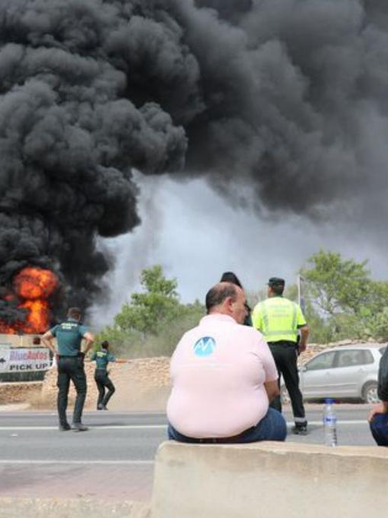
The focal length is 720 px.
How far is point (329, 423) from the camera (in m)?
4.391
